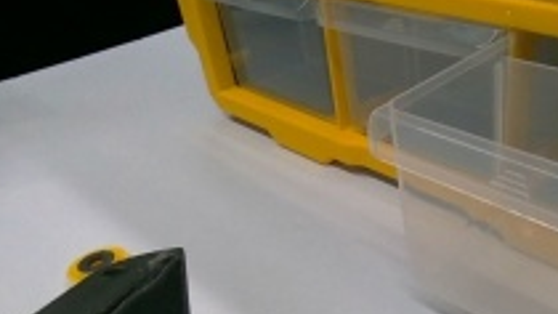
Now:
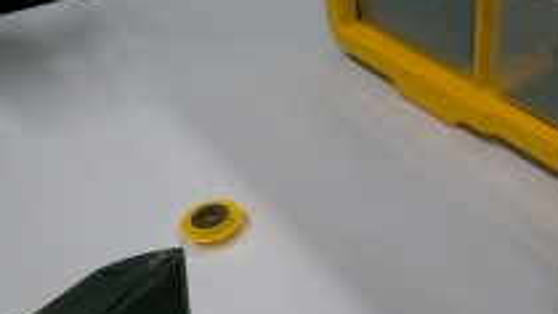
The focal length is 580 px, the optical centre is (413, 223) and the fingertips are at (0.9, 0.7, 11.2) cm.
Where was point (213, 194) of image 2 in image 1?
[100, 244]
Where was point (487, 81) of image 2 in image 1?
[349, 120]
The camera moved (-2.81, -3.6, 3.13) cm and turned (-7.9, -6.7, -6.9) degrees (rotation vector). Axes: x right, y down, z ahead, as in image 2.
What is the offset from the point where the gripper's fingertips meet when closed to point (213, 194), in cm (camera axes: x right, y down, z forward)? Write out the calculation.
In image 1: (100, 244)
Lens distortion: small
Without the rotation = (100, 244) rotated by (7.9, 6.7, 6.9) degrees = (185, 133)
Shift in y = 133 - 194 = -61 px
Pixels from centre = 133 - 223 = -90 px
Depth = (focal length · move down - pixels from centre · move ahead) / shift = (580 · (-3.6) - (-90) · 3.13) / (-61) = (-2088 - (-281.7)) / (-61) = -1806.3 / (-61) = 29.6 cm
Right of the camera = (x - centre x) · depth / focal length = (213 - 413) · 29.6 / 580 = -10.2 cm
Down from the camera = (y - centre y) · depth / focal length = (194 - 223) · 29.6 / 580 = -1.5 cm
From the fingertips = (right, down, depth) - fingertips = (-10.2, -1.5, 29.6) - (0.9, 0.7, 11.2) = (-11.1, -2.2, 18.4) cm
Would the fingertips close on that exact spot? no
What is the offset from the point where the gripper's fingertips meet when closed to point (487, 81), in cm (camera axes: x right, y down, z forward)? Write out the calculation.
In image 1: (349, 120)
Lens distortion: small
Without the rotation = (349, 120) rotated by (7.9, 6.7, 6.9) degrees = (434, 33)
Shift in x = 434 - 487 = -53 px
Pixels from centre = 434 - 413 = 21 px
Depth = (focal length · move right - pixels from centre · move ahead) / shift = (580 · (-2.81) - 21 · 3.13) / (-53) = (-1629.8 - 65.73) / (-53) = -1695.53 / (-53) = 32.0 cm
Right of the camera = (x - centre x) · depth / focal length = (487 - 413) · 32.0 / 580 = 4.1 cm
Down from the camera = (y - centre y) · depth / focal length = (81 - 223) · 32.0 / 580 = -7.8 cm
From the fingertips = (right, down, depth) - fingertips = (4.1, -7.8, 32.0) - (0.9, 0.7, 11.2) = (3.2, -8.5, 20.8) cm
Would the fingertips close on that exact spot? no
